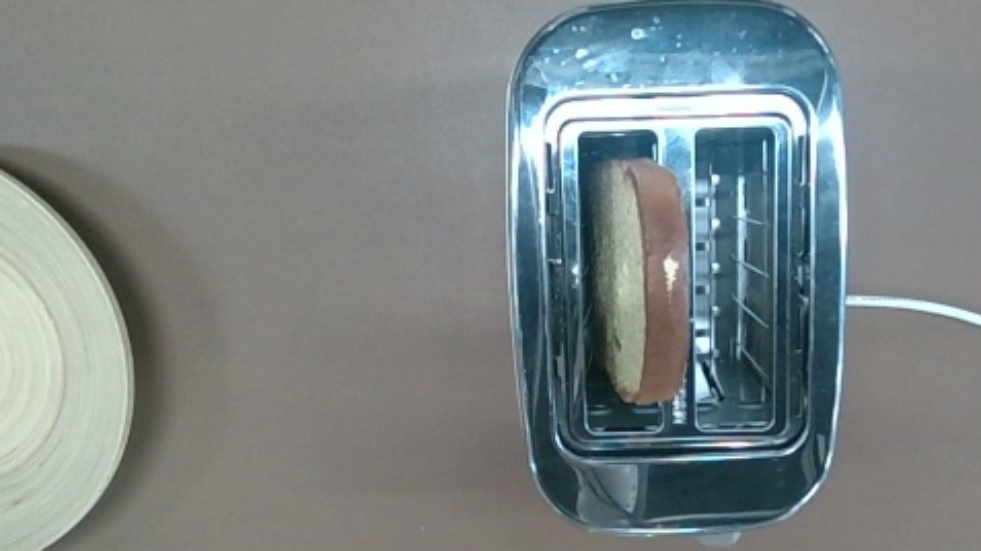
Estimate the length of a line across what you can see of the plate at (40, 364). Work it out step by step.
Actual span ≈ 24.2 cm
Edges: (40, 198), (40, 549)
Span in the image = 549 - 198 = 351 px
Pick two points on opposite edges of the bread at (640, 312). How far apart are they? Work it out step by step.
Actual span ≈ 10.2 cm
Edges: (637, 159), (643, 403)
Span in the image = √((643 - 637)² + (403 - 159)²) = 244 px
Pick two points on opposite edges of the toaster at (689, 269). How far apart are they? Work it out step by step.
Actual span ≈ 15.3 cm
Edges: (511, 269), (844, 269)
Span in the image = 844 - 511 = 333 px
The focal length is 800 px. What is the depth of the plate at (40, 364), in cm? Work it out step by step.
Depth = focal length · actual span / span in the image = 800 · 24.2 / 351 = 55.2 cm
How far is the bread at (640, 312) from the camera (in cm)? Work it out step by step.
Depth = focal length · actual span / span in the image = 800 · 10.2 / 244 = 33.4 cm
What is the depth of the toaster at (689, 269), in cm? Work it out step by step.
Depth = focal length · actual span / span in the image = 800 · 15.3 / 333 = 36.8 cm
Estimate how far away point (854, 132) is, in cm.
52.9
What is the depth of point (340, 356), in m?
0.557
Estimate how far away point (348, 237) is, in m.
0.543
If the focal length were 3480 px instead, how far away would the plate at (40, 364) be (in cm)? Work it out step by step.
Depth = focal length · actual span / span in the image = 3480 · 24.2 / 351 = 239.9 cm
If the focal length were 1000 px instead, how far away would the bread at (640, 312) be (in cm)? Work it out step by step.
Depth = focal length · actual span / span in the image = 1000 · 10.2 / 244 = 41.8 cm
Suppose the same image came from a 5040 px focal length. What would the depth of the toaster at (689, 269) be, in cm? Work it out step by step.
Depth = focal length · actual span / span in the image = 5040 · 15.3 / 333 = 231.6 cm
